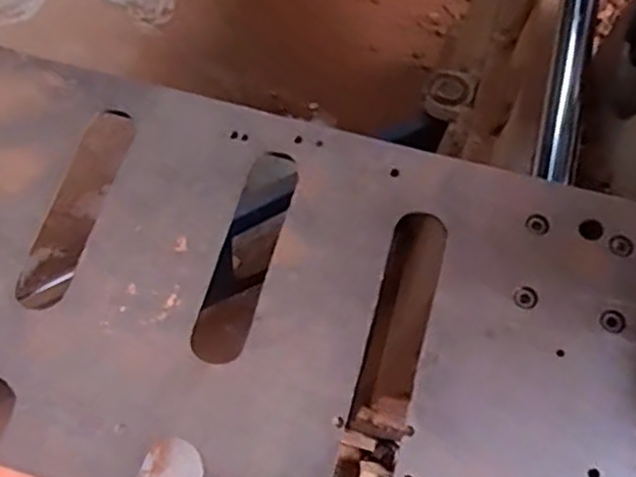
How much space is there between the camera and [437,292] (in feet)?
1.738

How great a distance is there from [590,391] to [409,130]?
518 mm

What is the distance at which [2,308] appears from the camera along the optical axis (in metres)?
0.495

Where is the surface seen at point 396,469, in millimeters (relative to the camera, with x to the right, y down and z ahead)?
(54, 162, 478)

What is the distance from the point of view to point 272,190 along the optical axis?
1.833 feet

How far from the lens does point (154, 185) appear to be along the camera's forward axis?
545 mm

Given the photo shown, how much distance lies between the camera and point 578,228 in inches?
22.46

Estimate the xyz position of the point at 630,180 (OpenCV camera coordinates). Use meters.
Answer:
(0.496, -0.092, 1.160)

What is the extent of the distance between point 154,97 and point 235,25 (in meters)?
1.122

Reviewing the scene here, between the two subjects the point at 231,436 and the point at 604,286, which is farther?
the point at 604,286

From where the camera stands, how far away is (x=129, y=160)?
0.553 m

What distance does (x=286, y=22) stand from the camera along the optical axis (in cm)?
165.1

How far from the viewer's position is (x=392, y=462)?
48.0 centimetres

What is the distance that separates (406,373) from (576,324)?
13.6 centimetres

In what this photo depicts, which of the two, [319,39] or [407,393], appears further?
[319,39]

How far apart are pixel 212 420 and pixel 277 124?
259 mm

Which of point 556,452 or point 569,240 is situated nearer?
point 556,452

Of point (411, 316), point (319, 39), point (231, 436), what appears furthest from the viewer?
point (319, 39)

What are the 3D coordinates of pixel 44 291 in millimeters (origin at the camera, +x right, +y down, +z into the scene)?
(-213, 41, 504)

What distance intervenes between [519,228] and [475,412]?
6.14 inches

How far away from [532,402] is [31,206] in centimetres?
41.5

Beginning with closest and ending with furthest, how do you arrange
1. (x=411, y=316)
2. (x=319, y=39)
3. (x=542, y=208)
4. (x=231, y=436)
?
1. (x=231, y=436)
2. (x=411, y=316)
3. (x=542, y=208)
4. (x=319, y=39)

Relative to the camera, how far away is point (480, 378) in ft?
1.667
